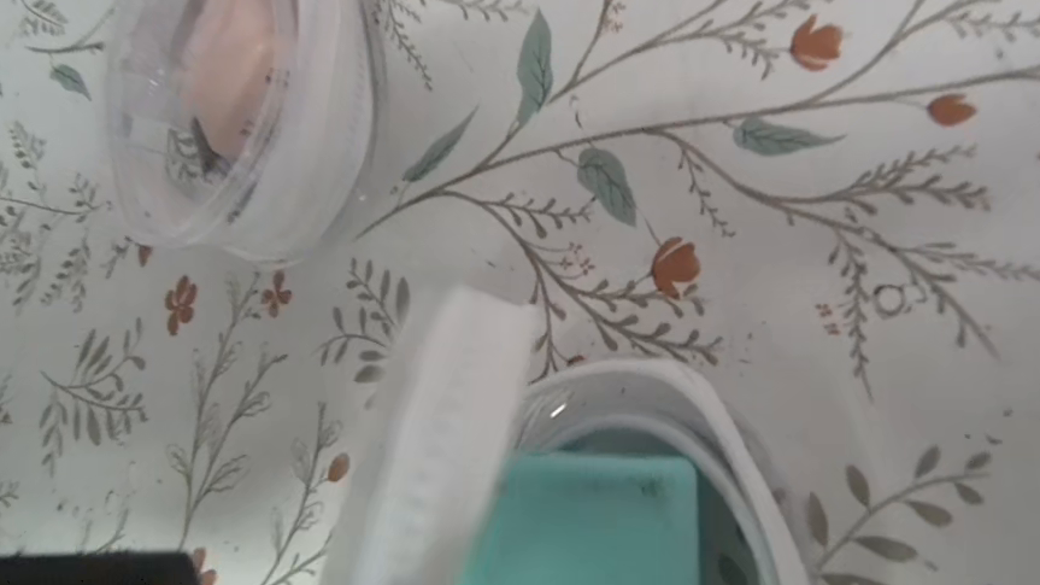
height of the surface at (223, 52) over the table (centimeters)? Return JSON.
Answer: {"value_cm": 3.2}
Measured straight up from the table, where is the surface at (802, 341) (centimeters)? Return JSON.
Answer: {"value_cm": 0.0}
